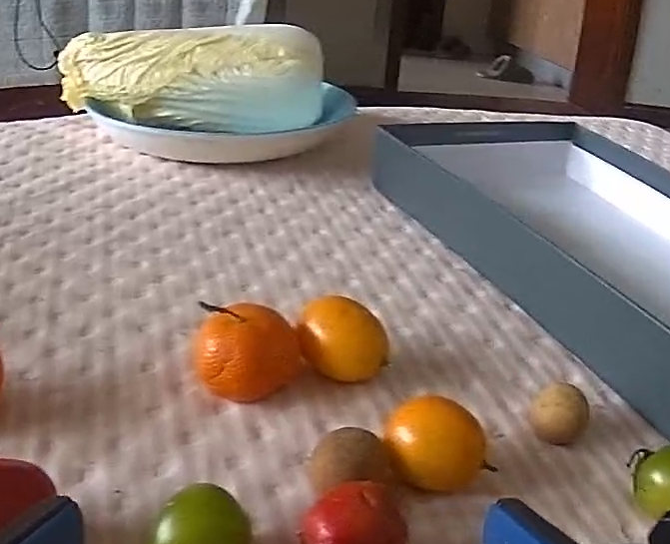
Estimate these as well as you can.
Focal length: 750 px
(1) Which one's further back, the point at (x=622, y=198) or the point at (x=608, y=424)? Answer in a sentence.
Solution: My answer is the point at (x=622, y=198).
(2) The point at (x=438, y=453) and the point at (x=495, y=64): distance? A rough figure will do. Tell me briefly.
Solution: Just about 129 inches.
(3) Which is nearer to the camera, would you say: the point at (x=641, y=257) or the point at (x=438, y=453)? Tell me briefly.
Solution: the point at (x=438, y=453)
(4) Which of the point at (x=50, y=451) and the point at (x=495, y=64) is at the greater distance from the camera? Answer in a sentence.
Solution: I'd go with the point at (x=495, y=64).
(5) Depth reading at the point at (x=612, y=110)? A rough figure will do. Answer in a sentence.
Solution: It's about 108 inches away.
